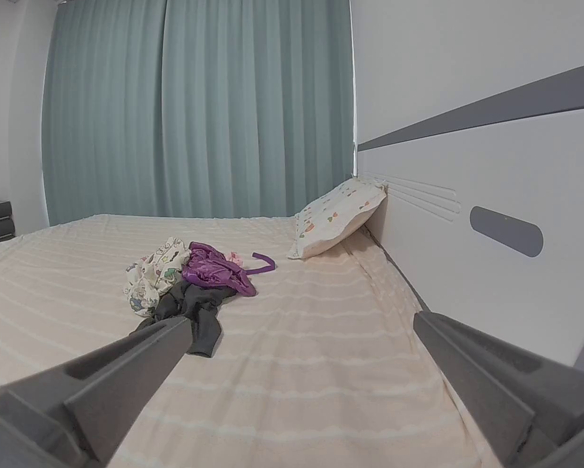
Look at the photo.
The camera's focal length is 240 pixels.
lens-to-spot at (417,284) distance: 0.588 m
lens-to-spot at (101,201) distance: 2.055 m
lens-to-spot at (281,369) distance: 0.423 m
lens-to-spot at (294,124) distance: 1.715 m
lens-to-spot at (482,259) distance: 0.323 m
